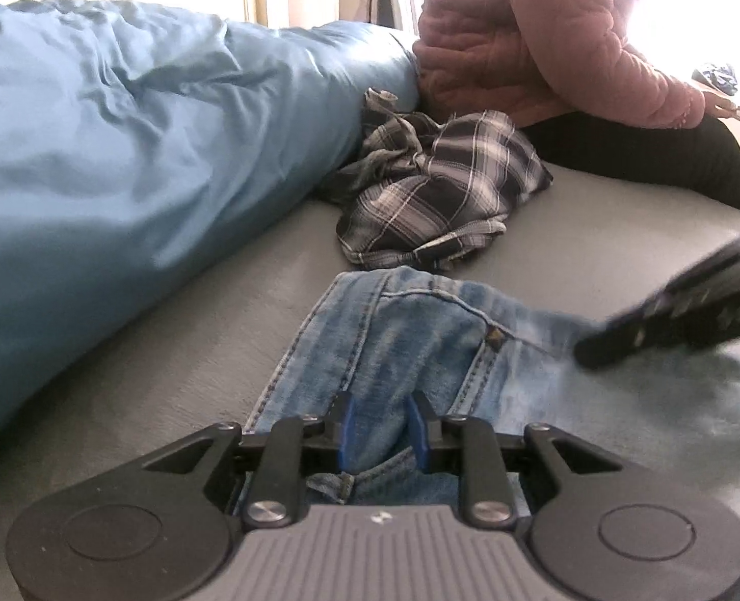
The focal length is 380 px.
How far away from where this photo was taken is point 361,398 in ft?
0.48

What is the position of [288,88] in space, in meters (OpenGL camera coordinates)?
(-0.067, 0.173, -0.270)

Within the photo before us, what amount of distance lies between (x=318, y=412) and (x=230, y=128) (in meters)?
0.20

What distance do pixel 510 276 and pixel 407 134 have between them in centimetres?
14.7

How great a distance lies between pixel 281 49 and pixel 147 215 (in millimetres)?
242

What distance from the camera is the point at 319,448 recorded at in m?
0.09

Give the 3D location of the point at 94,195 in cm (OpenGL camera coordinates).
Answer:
(-12.9, 5.1, -13.8)

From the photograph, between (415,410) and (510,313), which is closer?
(415,410)

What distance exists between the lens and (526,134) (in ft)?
1.44

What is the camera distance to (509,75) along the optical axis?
415 millimetres

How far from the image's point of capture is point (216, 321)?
208 mm

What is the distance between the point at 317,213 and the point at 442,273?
118mm

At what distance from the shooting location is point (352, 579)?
0.04 metres

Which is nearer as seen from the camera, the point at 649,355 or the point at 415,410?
the point at 415,410

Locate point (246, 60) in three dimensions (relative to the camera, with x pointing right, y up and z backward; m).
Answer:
(-0.108, 0.209, -0.268)

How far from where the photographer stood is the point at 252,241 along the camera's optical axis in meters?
0.27

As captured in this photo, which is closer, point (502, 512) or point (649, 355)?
point (502, 512)

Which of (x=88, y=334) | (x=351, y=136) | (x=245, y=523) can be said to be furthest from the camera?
(x=351, y=136)

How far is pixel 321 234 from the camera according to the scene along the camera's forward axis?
27.3 cm

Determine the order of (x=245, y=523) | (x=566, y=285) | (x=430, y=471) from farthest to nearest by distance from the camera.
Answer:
1. (x=566, y=285)
2. (x=430, y=471)
3. (x=245, y=523)

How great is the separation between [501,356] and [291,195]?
0.633 ft

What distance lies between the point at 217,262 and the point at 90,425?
140mm

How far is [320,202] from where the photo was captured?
30.8 cm
